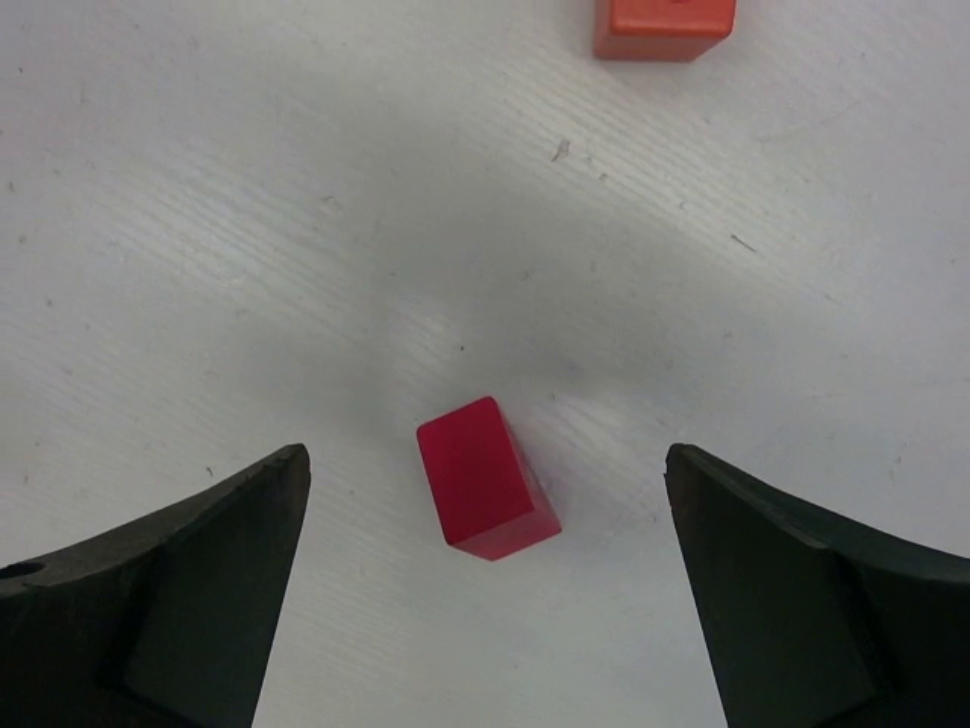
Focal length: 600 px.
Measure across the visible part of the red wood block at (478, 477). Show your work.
Physical span ≈ 5.3 cm
Opposite edges: (450, 413), (512, 553)
Apparent span = √((512 − 450)² + (553 − 413)²) = 153 px
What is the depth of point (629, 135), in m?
0.17
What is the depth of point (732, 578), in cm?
10.8
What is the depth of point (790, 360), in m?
0.19
